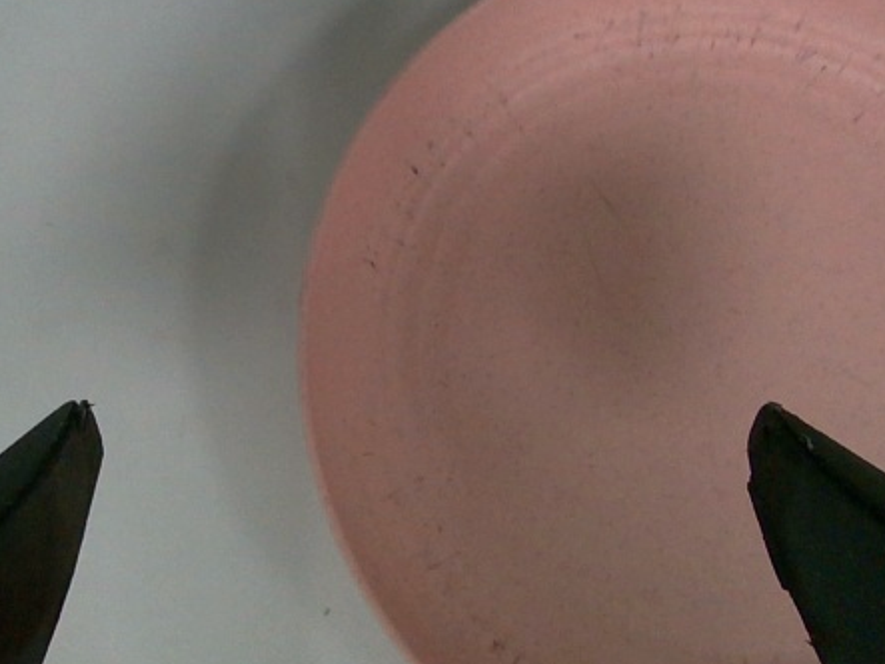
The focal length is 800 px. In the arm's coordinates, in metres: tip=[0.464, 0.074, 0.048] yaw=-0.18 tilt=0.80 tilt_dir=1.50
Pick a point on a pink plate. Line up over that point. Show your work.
Pink plate: pixel (660, 199)
Going straight down, the gripper lands at: (406, 438)
Gap right in the picture ≈ 0.074 m
Gap up in the picture ≈ 0.068 m
Picture right, in the arm's axes = (cos(yaw), sin(yaw)) = (cos(-0.18), sin(-0.18)) = (0.984, -0.179)
Picture up, in the arm's axes = (-sin(yaw), cos(yaw)) = (0.179, 0.984)
Move = gap right × picture right + gap up × picture up = 0.074 × (0.984, -0.179) + 0.068 × (0.179, 0.984) = (0.085, 0.054) m
Goal = tip + move = (0.464, 0.074) + (0.085, 0.054) = (0.549, 0.128) m
Distance to move = √(0.085² + 0.054²) = 0.101 m
Lined up already (within 0.02 m)? 0.101 ≥ 0.02, so no
